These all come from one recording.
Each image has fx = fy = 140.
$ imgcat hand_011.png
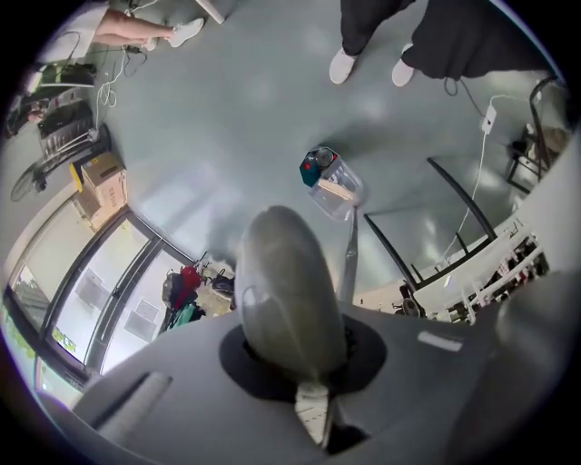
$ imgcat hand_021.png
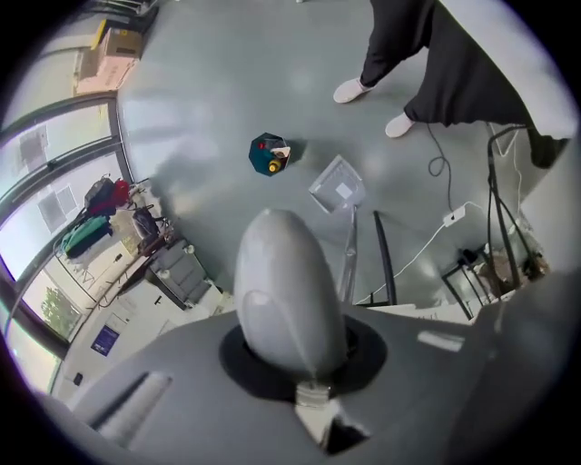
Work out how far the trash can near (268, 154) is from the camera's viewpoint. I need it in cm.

72 centimeters.

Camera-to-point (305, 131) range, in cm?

73 centimeters.

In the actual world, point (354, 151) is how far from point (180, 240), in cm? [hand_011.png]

223 centimeters.

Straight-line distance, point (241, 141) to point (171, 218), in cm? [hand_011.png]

134 centimeters.

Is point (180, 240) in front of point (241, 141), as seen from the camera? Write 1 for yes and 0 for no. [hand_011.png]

0

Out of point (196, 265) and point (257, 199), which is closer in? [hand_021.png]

Point (257, 199).

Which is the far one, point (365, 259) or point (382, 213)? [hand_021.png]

Point (365, 259).

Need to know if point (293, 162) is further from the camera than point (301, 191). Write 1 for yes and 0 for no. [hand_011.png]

0

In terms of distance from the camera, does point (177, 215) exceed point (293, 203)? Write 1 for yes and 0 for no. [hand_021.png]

1

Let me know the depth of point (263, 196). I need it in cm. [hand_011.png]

104 centimeters.

